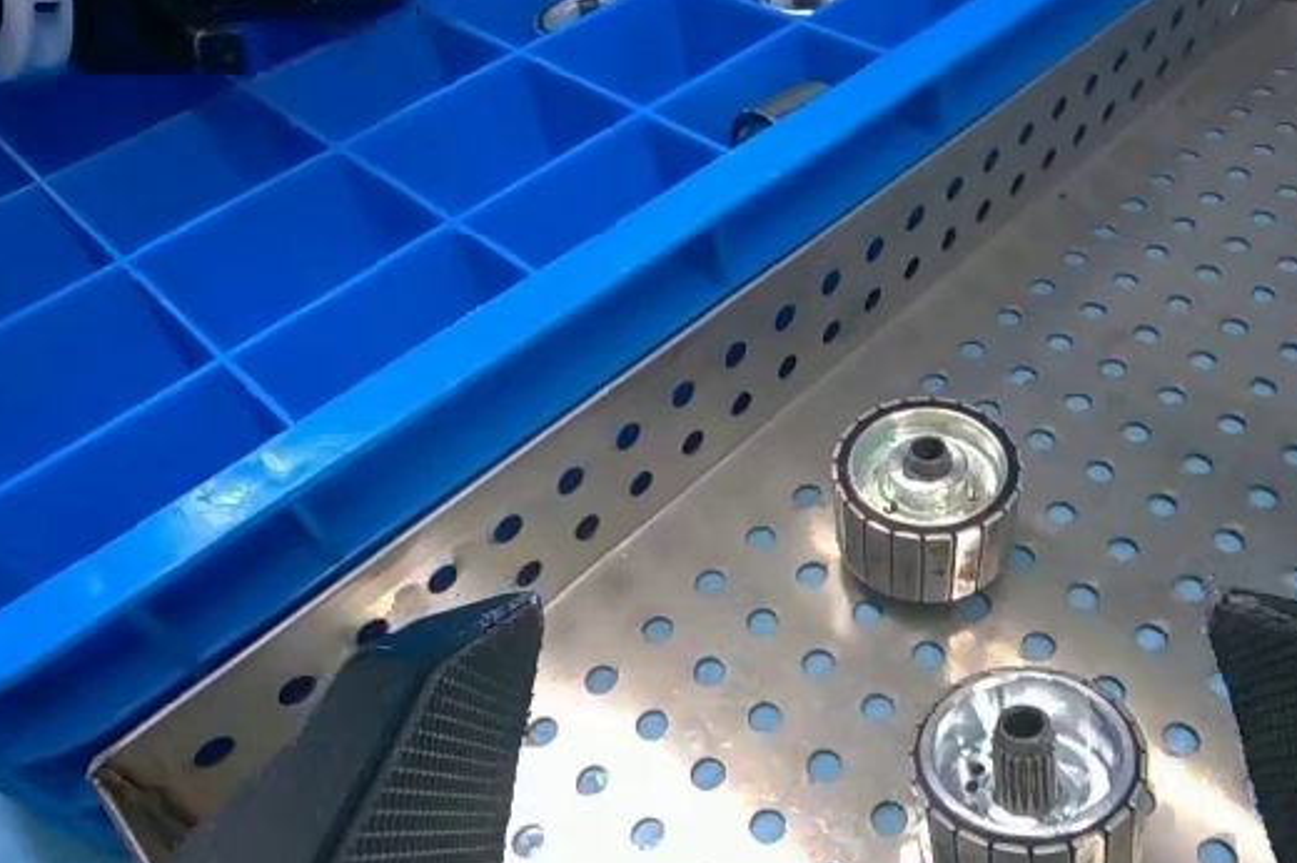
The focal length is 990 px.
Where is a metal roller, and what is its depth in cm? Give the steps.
Pixel: (921, 470)
Endpoints: (836, 500), (1016, 500)
Span in pixels = 1016 − 836 = 180 px
Actual span ≈ 3.8 cm
Distance = focal length × actual span / span in pixels = 990 × 3.8 / 180 = 20.9 cm
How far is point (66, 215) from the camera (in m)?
0.253
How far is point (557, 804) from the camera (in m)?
0.204
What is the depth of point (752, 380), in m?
0.253
